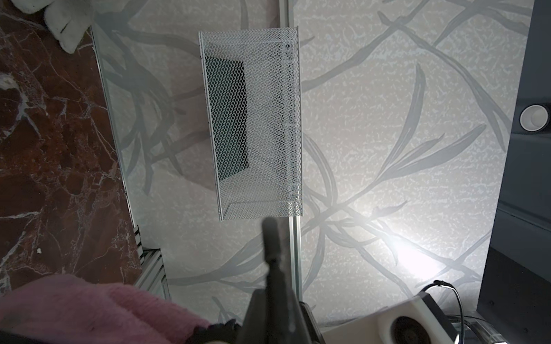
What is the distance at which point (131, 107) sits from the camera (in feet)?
1.76

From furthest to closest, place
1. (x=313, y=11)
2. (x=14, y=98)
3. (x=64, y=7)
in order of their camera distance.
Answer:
(x=313, y=11)
(x=64, y=7)
(x=14, y=98)

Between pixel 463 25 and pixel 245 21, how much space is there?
0.50 metres

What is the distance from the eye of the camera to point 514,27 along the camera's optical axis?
534 mm

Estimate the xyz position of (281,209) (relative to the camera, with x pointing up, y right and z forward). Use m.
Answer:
(-0.084, 0.014, 0.564)

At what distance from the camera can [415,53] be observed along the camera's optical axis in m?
0.54

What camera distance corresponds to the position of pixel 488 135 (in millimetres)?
595

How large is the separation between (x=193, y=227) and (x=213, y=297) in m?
0.21

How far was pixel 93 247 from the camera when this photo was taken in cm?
39.5

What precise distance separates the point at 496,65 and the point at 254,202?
25.91 inches

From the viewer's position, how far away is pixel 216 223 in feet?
2.04

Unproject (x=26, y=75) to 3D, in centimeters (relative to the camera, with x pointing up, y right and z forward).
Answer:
(11.7, -32.1, 29.8)

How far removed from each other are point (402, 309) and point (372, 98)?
512mm

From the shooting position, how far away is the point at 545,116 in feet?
4.48

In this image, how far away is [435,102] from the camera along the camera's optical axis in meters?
0.57

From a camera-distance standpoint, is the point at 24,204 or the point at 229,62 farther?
the point at 229,62

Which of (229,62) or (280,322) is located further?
(229,62)

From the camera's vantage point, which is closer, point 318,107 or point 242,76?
point 242,76

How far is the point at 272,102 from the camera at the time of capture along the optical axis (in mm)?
527

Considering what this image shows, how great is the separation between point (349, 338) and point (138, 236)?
54.7cm

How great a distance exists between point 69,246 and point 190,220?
280 millimetres

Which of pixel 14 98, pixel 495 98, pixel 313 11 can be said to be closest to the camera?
pixel 14 98

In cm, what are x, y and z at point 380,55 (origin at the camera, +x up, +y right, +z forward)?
(25.6, 24.4, 54.0)
